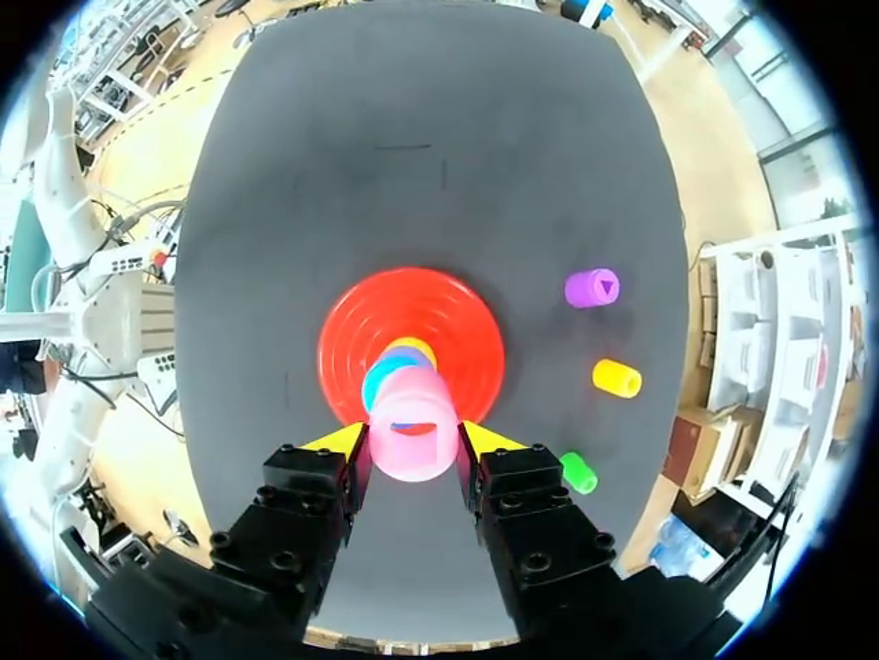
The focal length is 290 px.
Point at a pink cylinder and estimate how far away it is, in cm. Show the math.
Location: (414, 418)
Edge pixels: (370, 424), (458, 424)
Apparent size = 458 - 370 = 88 px
Actual size ≈ 3.4 cm
Distance from the camera = focal length · actual size / apparent size = 290 · 3.4 / 88 = 11.2 cm
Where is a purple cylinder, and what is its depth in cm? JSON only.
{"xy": [594, 288], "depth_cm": 22.0}
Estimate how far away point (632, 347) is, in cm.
26.5
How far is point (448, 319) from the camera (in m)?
0.25
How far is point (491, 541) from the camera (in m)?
0.06
